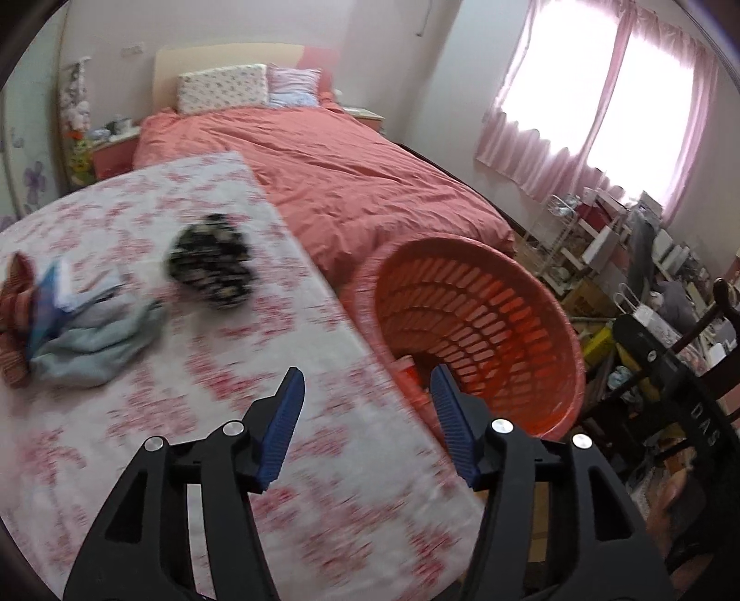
Point to a floral tablecloth, then give the depth in m. It may not be in the frame, in which case answer 'absent'.
Answer:
185,416, 0.13 meters
depth from camera for point 319,532
Measure in m.
Answer:
Depth: 0.11 meters.
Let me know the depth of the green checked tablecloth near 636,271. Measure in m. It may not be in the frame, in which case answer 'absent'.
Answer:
absent
